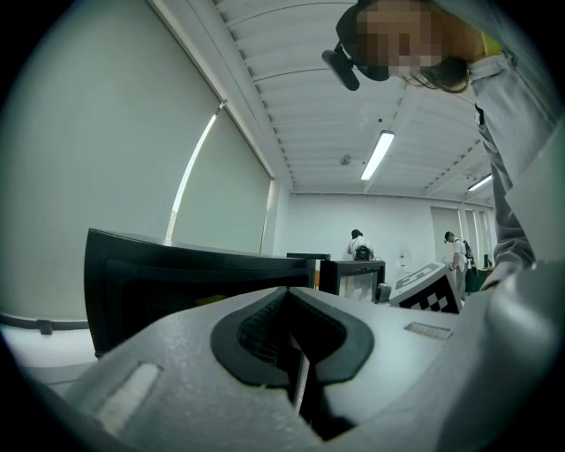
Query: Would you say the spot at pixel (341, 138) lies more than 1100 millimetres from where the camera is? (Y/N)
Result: Y
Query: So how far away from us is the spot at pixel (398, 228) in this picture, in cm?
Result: 273.0 centimetres
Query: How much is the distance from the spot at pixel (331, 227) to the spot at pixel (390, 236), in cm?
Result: 151.6 centimetres
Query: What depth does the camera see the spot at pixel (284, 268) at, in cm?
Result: 23.0 centimetres
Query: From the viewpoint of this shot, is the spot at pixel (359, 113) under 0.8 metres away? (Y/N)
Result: N
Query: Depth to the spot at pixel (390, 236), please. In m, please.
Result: 2.741 metres
